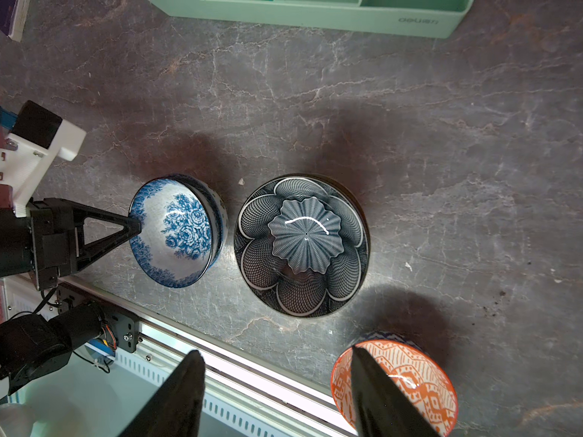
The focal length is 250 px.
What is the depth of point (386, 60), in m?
0.25
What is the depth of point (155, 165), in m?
0.37
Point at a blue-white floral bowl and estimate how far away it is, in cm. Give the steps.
Pixel: (179, 210)
Edge pixels: (176, 174), (179, 287)
Size in the image = sqrt((179 - 176)^2 + (287 - 174)^2) = 113 px
True size ≈ 12.8 cm
Depth = focal length * true size / size in the image = 250 * 12.8 / 113 = 28.3 cm
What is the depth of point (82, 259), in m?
0.25
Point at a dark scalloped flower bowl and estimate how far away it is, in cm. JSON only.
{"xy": [302, 243], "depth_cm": 25.4}
